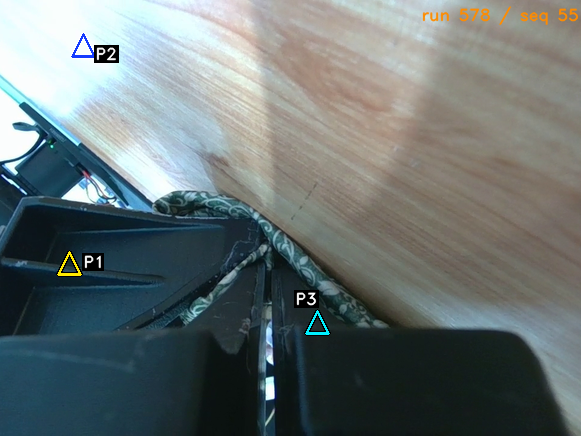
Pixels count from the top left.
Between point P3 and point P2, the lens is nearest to point P3.
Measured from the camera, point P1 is 0.129 meters away.
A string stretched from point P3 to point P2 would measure 0.116 meters.
